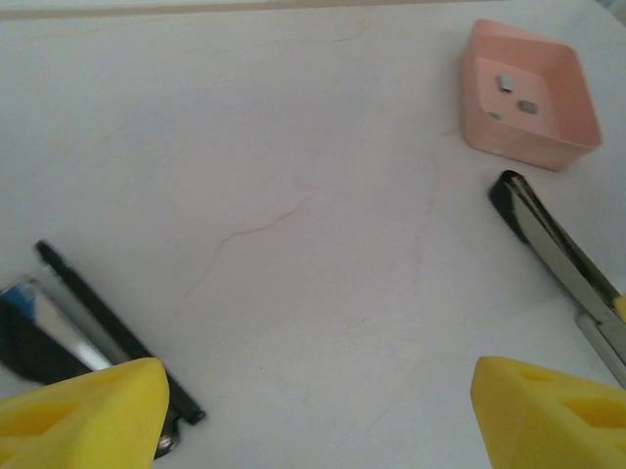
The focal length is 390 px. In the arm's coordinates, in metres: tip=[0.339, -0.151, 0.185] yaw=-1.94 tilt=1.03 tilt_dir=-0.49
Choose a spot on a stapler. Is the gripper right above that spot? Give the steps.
Stapler: pixel (558, 254)
Spot straight below the gripper: (266, 437)
Offset right in the picture ≈ 0.230 m
Offset up in the picture ≈ 0.135 m
Picture right, in the arm's axes = (cos(yaw), sin(yaw)) = (cos(-1.94), sin(-1.94)) = (-0.361, -0.933)
Picture up, in the arm's axes = (-sin(yaw), cos(yaw)) = (0.933, -0.361)
Move = offset right × picture right + offset up × picture up = 0.230 × (-0.361, -0.933) + 0.135 × (0.933, -0.361) = (0.043, -0.263) m
Target = tip + move = (0.339, -0.151) + (0.043, -0.263) = (0.382, -0.414) m
Distance to move = √(0.043² + (-0.263)²) = 0.266 m
Lined up (within 0.02 m)? 0.266 ≥ 0.02, so no
